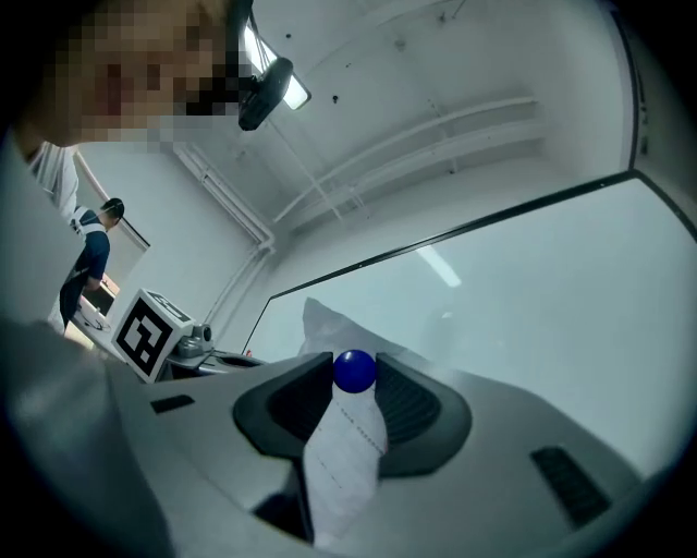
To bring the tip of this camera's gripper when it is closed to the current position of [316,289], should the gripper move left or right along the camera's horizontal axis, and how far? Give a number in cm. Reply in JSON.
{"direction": "left", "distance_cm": 8.2}

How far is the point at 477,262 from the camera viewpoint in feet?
0.536

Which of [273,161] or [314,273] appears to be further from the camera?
[273,161]

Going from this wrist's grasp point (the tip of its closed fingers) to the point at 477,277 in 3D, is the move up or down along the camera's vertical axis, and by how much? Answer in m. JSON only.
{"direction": "up", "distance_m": 0.052}

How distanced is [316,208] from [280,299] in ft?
6.344

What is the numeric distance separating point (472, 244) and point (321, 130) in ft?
7.121

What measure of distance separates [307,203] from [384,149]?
1408 mm

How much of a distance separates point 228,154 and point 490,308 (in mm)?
3315

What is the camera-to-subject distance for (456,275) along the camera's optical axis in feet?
0.574

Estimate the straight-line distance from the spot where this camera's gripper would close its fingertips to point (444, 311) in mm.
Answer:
124

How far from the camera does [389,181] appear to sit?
178.2cm

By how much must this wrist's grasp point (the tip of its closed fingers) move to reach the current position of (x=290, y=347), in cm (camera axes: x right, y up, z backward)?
(-13.2, -10.9, -24.0)

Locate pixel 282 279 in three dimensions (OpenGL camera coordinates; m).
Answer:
(-0.897, -0.040, -2.061)

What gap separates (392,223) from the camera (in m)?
1.450

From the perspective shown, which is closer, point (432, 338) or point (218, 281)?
point (432, 338)

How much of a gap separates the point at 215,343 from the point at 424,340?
2.474 m

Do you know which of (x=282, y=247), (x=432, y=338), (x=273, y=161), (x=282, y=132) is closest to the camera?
(x=432, y=338)

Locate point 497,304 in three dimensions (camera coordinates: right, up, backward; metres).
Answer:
(0.140, -0.027, -0.126)

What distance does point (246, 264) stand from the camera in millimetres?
2139

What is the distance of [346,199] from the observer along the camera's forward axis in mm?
1939

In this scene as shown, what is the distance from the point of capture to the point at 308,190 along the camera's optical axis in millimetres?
2002

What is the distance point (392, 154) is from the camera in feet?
5.026

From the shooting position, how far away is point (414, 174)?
1.625 metres

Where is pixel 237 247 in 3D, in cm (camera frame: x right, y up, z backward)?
(-165.9, 41.9, -212.0)

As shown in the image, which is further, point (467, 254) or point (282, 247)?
point (282, 247)

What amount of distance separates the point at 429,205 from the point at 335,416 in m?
1.569

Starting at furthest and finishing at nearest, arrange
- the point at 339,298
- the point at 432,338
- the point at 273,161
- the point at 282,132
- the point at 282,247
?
1. the point at 282,247
2. the point at 273,161
3. the point at 282,132
4. the point at 339,298
5. the point at 432,338
